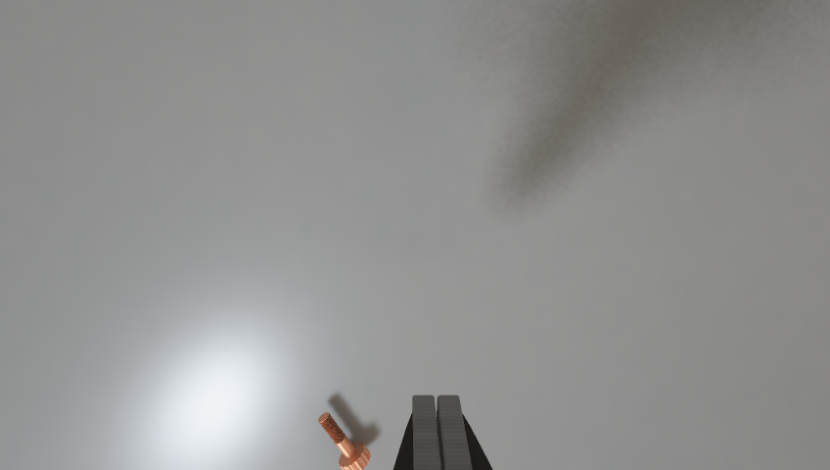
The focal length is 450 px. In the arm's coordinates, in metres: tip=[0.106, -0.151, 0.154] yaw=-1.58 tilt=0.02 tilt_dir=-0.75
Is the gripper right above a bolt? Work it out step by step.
Bolt: pixel (350, 450)
Where the gripper would land: (423, 309)
Error right in the picture ≈ -0.033 m
Error up in the picture ≈ -0.068 m
Picture right, in the arm's axes = (cos(yaw), sin(yaw)) = (cos(-1.58), sin(-1.58)) = (-0.009, -1.000)
Picture up, in the arm's axes = (-sin(yaw), cos(yaw)) = (1.000, -0.009)
Move = error right · picture right + error up · picture up = -0.033 · (-0.009, -1.000) + (-0.068) · (1.000, -0.009) = (-0.068, 0.034) m
Goal = tip + move = (0.106, -0.151) + (-0.068, 0.034) = (0.038, -0.117) m
Distance to move = √((-0.068)² + 0.034²) = 0.076 m
Lined up (within 0.02 m)? 0.076 ≥ 0.02, so no
